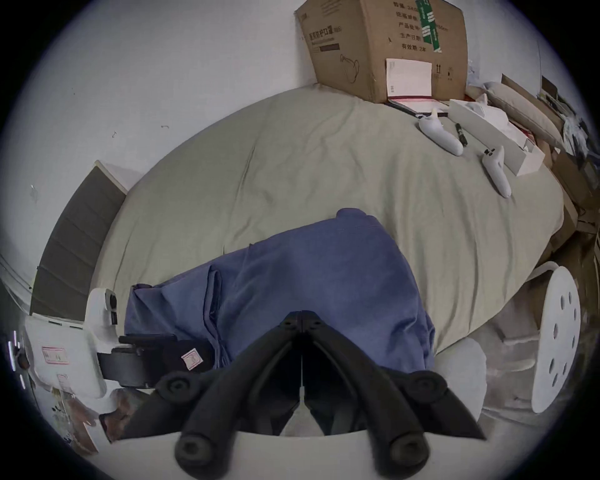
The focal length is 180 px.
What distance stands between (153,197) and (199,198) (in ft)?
1.09

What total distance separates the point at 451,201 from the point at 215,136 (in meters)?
0.80

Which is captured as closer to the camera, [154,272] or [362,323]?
[362,323]

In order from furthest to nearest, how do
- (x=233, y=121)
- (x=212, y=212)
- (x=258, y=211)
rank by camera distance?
(x=233, y=121), (x=212, y=212), (x=258, y=211)

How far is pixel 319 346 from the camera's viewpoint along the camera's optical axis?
0.07 metres

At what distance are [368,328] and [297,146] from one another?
0.36 meters

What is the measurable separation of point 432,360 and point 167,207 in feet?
2.00

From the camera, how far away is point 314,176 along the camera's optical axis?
0.28 meters

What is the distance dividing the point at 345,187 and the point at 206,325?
0.27 metres

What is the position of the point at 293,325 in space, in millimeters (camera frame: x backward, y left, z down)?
(-86, 3, 44)

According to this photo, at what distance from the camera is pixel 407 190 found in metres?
0.22

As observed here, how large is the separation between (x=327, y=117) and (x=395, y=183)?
0.32 metres

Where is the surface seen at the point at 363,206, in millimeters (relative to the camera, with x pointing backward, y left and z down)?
(-229, -86, -46)

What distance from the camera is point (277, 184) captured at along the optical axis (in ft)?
0.98

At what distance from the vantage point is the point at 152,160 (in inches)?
32.41

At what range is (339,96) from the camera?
51.1 cm

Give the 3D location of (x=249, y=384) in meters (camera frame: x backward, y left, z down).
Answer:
(-0.046, 0.017, 0.049)

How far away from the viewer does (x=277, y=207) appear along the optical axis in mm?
268

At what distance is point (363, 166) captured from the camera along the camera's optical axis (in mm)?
271

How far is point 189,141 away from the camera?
758 mm

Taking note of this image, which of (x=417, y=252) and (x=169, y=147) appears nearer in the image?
(x=417, y=252)

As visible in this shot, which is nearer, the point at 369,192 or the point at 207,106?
the point at 369,192

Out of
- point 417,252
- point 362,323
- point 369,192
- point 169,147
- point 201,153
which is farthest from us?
point 169,147
